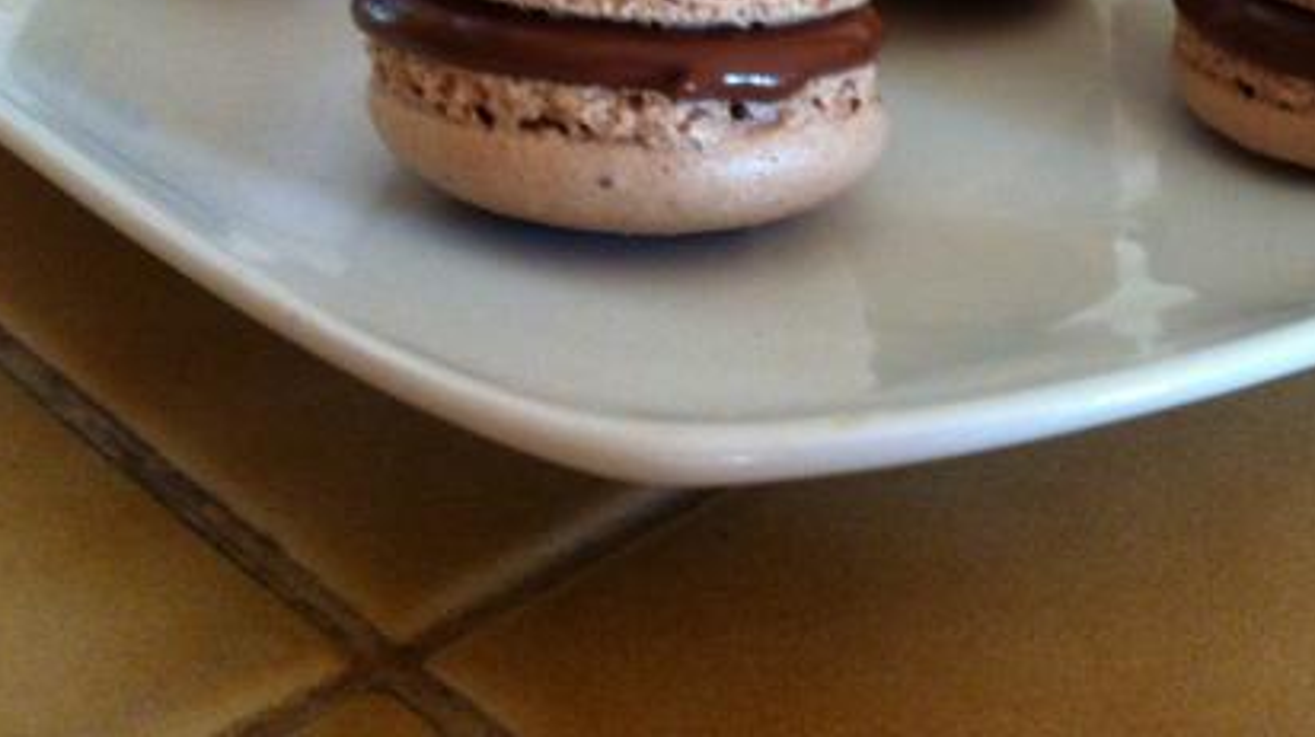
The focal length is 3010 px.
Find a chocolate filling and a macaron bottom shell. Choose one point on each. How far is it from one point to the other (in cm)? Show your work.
Chocolate filling: pixel (608, 46), depth: about 26.3 cm
Macaron bottom shell: pixel (633, 167), depth: about 26.0 cm
Offset across the image: about 1.1 cm
Depth offset = 26.3 - 26.0 = 0.3 cm
Total distance = sqrt(offset across the image^2 + depth offset^2) = sqrt(1.1^2 + 0.3^2) = 1.1 cm
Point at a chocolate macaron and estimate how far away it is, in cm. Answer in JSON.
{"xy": [627, 11], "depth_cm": 26.4}
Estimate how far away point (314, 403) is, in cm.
25.4
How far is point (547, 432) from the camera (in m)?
0.225
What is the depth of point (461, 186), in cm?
26.2
